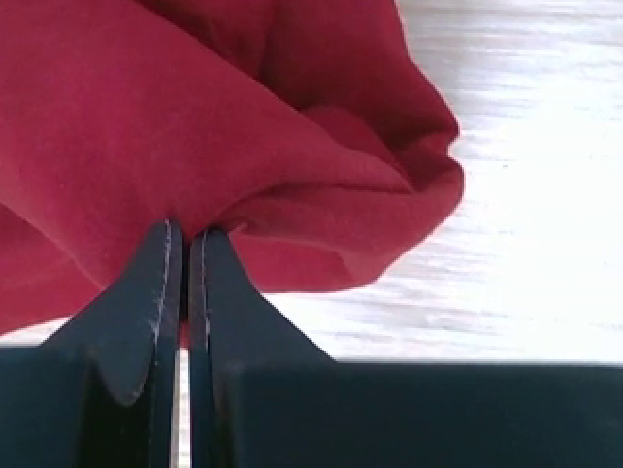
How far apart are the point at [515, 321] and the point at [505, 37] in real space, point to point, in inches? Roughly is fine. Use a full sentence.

The direct distance between the point at [515, 321] and the point at [505, 37] works out to 4 inches.

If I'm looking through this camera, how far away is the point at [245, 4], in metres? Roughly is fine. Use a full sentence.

Seen from the camera, the point at [245, 4] lies at a depth of 0.26 metres.

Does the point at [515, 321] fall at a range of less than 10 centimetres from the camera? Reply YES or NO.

NO

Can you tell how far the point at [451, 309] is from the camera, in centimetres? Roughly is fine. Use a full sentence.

The depth of the point at [451, 309] is 31 centimetres.

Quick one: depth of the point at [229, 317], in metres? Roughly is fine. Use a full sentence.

In this image, the depth of the point at [229, 317] is roughly 0.09 metres.

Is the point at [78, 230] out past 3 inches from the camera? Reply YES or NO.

YES

